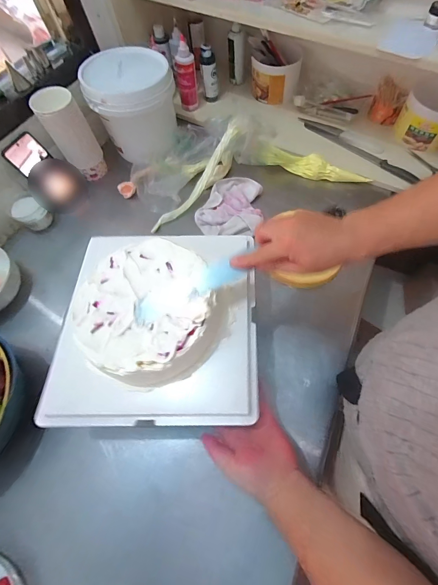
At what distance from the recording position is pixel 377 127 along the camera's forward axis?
740 mm

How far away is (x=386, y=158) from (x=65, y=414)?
86.3cm

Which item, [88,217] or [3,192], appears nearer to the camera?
[3,192]

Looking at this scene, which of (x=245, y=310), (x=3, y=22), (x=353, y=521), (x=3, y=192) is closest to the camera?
(x=353, y=521)

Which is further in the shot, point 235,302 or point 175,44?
point 175,44

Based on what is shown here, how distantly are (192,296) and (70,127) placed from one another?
0.541 metres

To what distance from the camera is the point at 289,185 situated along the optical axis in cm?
73.3

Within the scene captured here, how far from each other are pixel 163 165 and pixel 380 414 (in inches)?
26.06

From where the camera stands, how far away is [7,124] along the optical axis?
584mm

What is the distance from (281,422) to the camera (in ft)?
1.716

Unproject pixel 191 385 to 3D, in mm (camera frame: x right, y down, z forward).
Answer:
(-32, 116, 416)

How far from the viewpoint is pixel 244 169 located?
2.409ft

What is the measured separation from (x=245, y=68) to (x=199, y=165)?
39.7cm

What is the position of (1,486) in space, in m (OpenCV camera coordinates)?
(-0.332, 0.293, 0.551)

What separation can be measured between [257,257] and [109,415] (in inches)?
11.00

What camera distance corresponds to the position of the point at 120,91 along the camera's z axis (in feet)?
1.961

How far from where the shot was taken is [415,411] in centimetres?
25.0

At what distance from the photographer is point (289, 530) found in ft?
1.173

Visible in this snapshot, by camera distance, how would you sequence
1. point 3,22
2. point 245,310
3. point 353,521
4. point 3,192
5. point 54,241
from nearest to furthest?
point 353,521 → point 245,310 → point 3,192 → point 54,241 → point 3,22

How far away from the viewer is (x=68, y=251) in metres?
0.750

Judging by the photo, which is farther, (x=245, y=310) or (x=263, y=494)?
(x=245, y=310)

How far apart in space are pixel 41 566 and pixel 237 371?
0.392 m

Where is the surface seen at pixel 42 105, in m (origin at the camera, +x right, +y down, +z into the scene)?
(-0.358, -0.391, 0.596)
